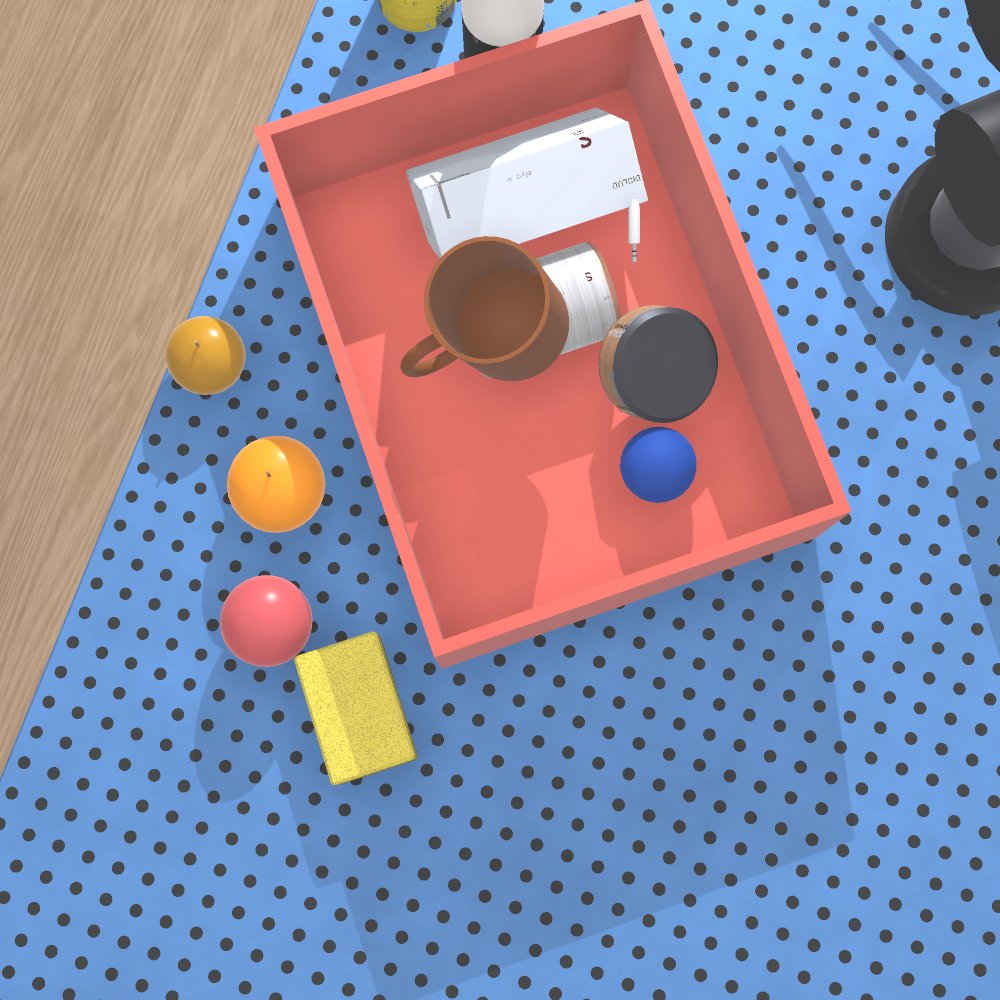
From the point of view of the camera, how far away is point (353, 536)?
3.692 feet

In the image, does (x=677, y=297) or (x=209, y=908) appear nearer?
(x=209, y=908)

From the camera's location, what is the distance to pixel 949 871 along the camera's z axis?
108.0cm

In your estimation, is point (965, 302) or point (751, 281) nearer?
point (751, 281)

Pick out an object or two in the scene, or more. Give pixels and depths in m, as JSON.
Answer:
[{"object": "sponge", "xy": [355, 708], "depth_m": 1.063}, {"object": "box", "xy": [530, 182], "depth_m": 1.064}]

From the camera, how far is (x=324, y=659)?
106.9 centimetres

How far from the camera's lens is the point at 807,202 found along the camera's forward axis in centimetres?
117.2

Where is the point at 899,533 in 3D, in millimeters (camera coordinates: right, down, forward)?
(304, 25, 1124)

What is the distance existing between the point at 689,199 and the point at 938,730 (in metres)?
0.438

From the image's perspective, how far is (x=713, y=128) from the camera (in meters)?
1.183

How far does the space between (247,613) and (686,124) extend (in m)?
0.468

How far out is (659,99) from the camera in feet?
3.608

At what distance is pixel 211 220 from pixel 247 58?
9.71 inches

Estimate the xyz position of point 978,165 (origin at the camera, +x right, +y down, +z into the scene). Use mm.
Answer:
(316, -221, 977)

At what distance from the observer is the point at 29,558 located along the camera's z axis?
6.500 ft

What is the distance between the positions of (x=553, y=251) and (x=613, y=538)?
23.2 centimetres

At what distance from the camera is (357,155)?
113.8cm
